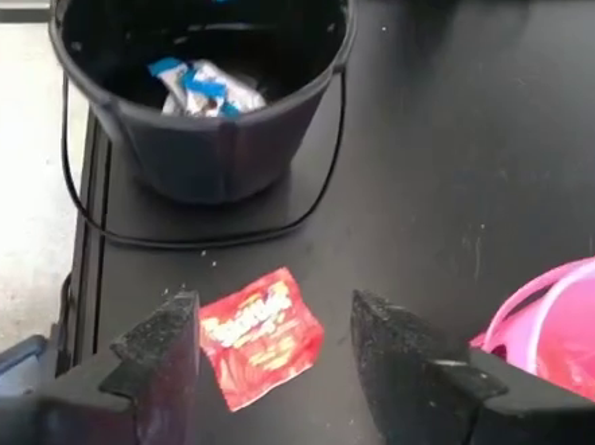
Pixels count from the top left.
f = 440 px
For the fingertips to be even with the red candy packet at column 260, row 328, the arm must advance 0.174 m.
